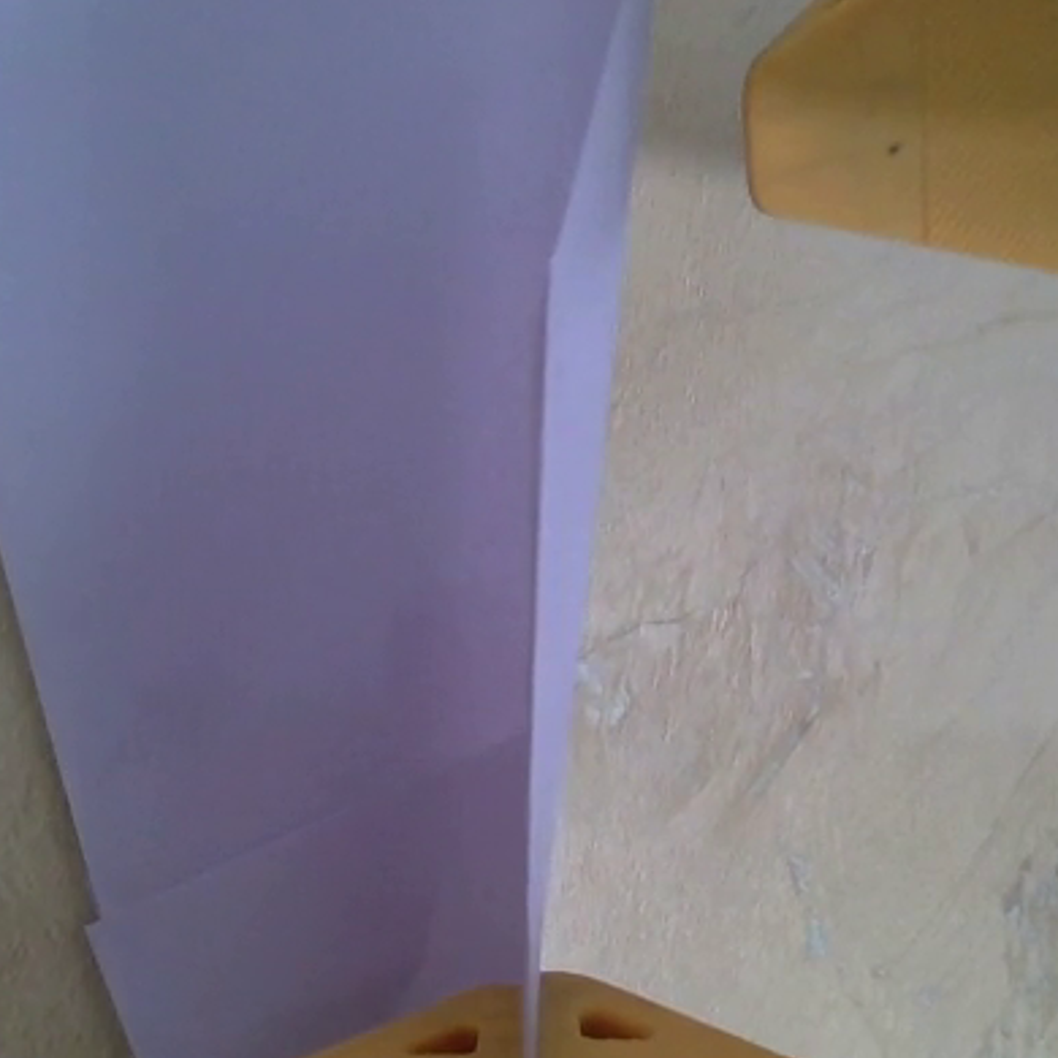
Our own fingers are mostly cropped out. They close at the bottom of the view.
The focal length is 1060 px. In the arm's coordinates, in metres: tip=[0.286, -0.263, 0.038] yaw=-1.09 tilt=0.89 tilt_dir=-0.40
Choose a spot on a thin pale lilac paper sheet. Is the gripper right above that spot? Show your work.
Thin pale lilac paper sheet: at (272, 250)
Going straight down, the gripper lands at: (387, 979)
Gap right in the image ≈ -0.014 m
Gap up in the image ≈ 0.073 m
Image right, in the arm's axes = (cos(yaw), sin(yaw)) = (cos(-1.09), sin(-1.09)) = (0.462, -0.887)
Image up, in the arm's axes = (-sin(yaw), cos(yaw)) = (0.887, 0.462)
Move = gap right · image right + gap up · image up = -0.014 · (0.462, -0.887) + 0.073 · (0.887, 0.462) = (0.058, 0.046) m
New position = tip + move = (0.286, -0.263) + (0.058, 0.046) = (0.344, -0.217) m
Length of the move = √(0.058² + 0.046²) = 0.074 m
Lined up (within 0.02 m)? 0.074 ≥ 0.02, so no
